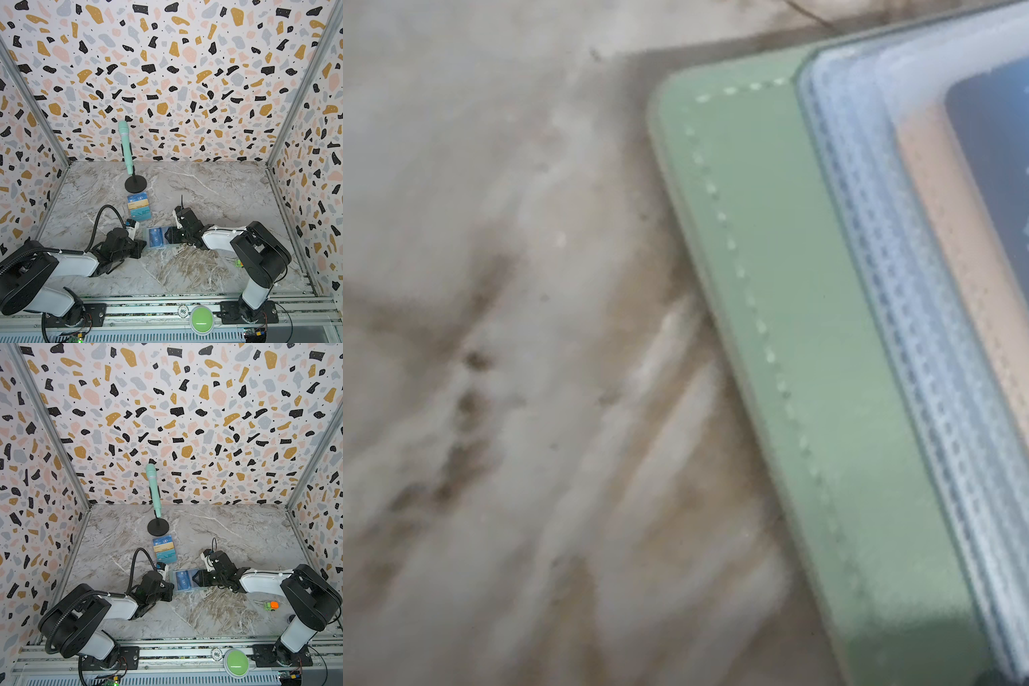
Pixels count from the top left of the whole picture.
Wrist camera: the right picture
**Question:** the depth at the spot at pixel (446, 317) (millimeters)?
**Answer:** 102 millimeters, roughly.

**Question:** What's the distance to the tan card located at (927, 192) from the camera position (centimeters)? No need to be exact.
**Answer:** 10 centimeters from the camera.

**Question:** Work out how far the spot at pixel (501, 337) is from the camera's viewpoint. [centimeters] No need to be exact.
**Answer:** I'd say 10 centimeters.

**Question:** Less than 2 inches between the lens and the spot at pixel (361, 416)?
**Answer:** No.

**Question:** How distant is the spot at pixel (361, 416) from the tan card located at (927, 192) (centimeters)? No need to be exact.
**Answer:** They're about 6 centimeters apart.

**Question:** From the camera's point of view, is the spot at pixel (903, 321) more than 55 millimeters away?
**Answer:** Yes.

